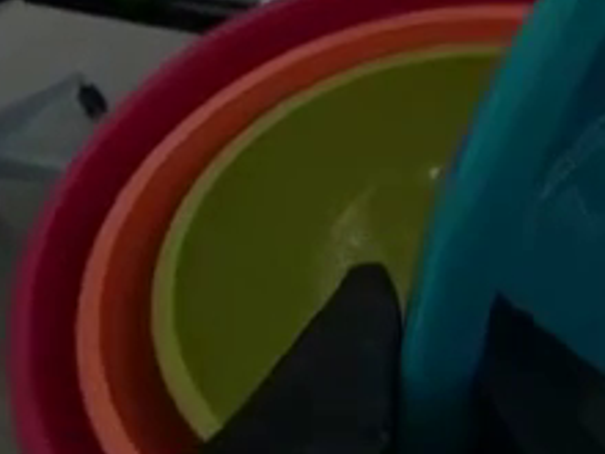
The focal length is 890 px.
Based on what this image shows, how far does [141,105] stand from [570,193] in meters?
0.21

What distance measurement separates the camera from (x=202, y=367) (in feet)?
0.86

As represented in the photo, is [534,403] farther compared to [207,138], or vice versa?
[207,138]

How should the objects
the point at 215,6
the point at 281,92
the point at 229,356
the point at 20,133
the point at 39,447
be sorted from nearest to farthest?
the point at 39,447, the point at 229,356, the point at 281,92, the point at 215,6, the point at 20,133

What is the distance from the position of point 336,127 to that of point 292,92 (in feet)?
0.07

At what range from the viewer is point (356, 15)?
0.32 m

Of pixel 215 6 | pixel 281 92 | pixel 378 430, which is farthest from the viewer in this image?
pixel 215 6

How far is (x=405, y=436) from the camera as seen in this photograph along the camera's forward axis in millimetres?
82

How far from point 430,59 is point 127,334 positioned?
138 mm

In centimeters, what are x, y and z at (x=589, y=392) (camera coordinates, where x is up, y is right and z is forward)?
(-1.3, 2.3, 7.3)

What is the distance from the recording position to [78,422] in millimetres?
244

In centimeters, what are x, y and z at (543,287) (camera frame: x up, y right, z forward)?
(-0.8, 3.2, 12.0)

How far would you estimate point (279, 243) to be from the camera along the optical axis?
30.3 cm

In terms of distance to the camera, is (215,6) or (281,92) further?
(215,6)

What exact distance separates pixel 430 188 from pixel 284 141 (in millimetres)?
53

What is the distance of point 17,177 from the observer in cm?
176.7

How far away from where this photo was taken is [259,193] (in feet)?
1.00

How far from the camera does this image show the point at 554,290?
12.0 centimetres

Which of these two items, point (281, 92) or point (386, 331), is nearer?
point (386, 331)

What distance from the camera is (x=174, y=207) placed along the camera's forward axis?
0.980ft

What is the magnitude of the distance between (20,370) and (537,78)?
20.2 cm

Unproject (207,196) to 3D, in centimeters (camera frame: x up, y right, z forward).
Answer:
(1.0, -3.1, 29.6)

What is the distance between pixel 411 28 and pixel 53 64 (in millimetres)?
1878
